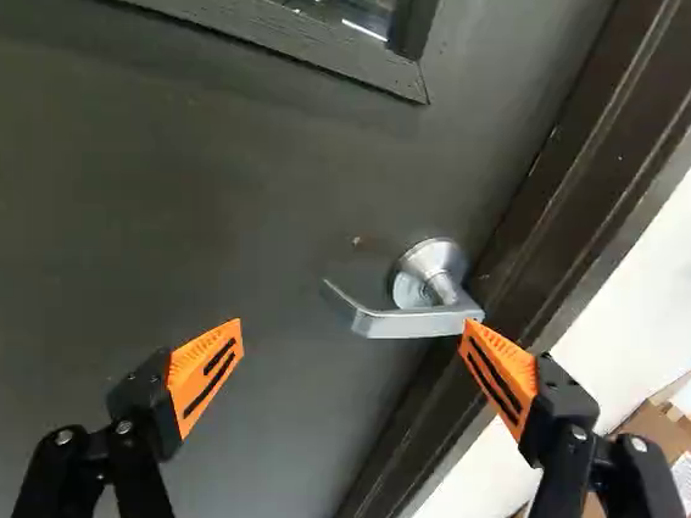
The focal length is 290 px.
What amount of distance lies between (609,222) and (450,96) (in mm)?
159

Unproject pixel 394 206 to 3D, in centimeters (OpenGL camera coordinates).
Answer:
(4.2, 4.5, -24.7)

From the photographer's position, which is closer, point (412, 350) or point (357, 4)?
point (357, 4)

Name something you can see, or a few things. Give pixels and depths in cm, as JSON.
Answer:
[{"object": "silver lever handle", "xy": [414, 319], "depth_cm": 22.4}]

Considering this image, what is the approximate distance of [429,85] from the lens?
202 mm

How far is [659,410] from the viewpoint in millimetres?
681

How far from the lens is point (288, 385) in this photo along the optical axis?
1.057 ft

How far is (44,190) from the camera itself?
0.16 metres

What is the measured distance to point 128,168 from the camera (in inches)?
6.71

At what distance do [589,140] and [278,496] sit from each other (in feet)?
2.00

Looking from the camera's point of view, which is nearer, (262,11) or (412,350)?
(262,11)

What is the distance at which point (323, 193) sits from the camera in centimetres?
22.0

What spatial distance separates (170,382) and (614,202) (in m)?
0.31

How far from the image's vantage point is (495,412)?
33.5 centimetres

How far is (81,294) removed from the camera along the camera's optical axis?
19.7 centimetres

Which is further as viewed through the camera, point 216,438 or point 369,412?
point 369,412

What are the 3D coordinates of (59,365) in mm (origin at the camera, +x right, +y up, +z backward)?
(-219, -81, -218)

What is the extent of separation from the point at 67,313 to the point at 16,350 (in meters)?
0.05
